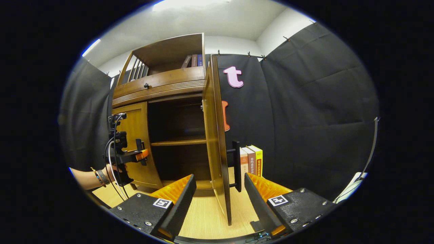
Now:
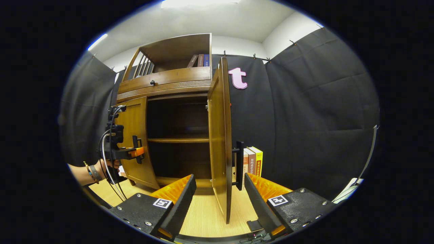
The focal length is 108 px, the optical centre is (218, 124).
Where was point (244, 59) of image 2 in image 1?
[239, 57]
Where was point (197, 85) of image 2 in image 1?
[192, 86]
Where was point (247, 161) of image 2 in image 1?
[247, 161]
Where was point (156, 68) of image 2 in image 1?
[150, 71]
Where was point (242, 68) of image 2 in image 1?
[237, 66]
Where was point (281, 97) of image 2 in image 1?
[278, 94]
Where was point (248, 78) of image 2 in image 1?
[244, 77]
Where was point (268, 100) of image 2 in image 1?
[265, 97]
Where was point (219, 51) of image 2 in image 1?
[213, 51]
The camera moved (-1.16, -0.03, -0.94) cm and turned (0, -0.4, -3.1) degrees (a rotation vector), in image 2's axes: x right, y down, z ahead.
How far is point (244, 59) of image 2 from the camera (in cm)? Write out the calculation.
Match in image 1: (239, 57)
Lens distortion: too large to triangulate
Depth: about 109.4 cm
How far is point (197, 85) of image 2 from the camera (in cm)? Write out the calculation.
Match in image 1: (192, 86)
Lens distortion: too large to triangulate
Depth: about 46.0 cm
